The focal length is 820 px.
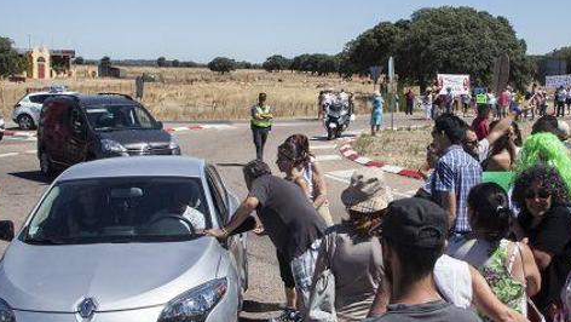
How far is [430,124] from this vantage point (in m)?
37.0

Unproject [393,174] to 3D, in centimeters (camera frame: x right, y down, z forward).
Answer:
(251, 32, 1887)

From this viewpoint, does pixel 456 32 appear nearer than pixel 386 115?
No

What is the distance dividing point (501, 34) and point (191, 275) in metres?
63.6

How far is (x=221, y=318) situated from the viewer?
561 centimetres

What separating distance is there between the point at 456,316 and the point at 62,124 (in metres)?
16.5

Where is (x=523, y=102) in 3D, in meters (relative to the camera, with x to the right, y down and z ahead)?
(13.42, -3.32, 45.60)

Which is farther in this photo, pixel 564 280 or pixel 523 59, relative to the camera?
pixel 523 59

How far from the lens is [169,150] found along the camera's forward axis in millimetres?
17080

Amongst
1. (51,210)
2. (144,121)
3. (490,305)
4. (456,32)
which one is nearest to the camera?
(490,305)

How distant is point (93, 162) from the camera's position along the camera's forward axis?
305 inches

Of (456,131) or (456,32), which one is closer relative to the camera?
(456,131)

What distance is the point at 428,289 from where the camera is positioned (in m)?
2.74

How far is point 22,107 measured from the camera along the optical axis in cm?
3400

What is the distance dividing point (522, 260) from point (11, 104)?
52.2 meters

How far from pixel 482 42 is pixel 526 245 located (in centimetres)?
5962

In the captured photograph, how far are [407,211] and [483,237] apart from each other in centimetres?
140

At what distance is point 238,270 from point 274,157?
16182 mm

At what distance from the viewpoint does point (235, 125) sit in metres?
36.8

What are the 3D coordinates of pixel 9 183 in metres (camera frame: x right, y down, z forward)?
(-5.98, 0.50, 18.25)

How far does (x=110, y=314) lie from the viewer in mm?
5274

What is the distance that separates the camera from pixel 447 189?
266 inches

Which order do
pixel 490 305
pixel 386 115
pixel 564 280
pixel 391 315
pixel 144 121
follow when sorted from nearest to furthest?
pixel 391 315 → pixel 490 305 → pixel 564 280 → pixel 144 121 → pixel 386 115
